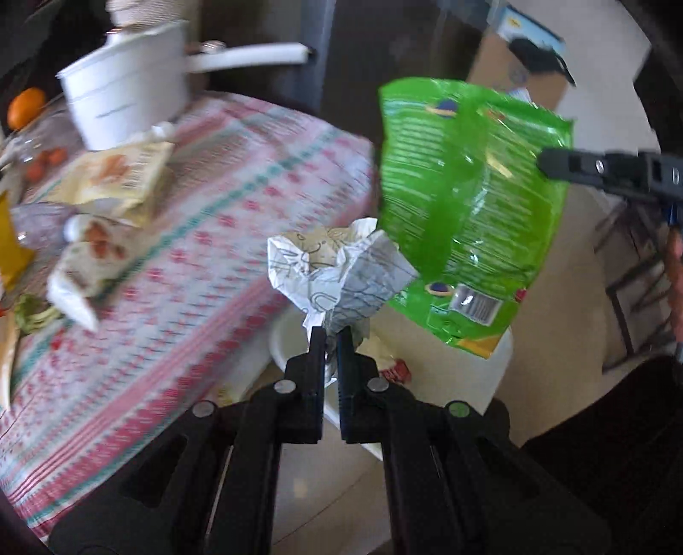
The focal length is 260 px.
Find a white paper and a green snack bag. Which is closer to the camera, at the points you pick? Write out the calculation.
White paper: at (340, 274), depth ≈ 9.6 cm
Green snack bag: at (470, 211), depth ≈ 13.1 cm
Comparison: 9.6 < 13.1
Closer: white paper
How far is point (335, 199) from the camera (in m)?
0.256
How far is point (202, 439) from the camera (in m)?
0.051
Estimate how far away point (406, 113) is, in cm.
13.8
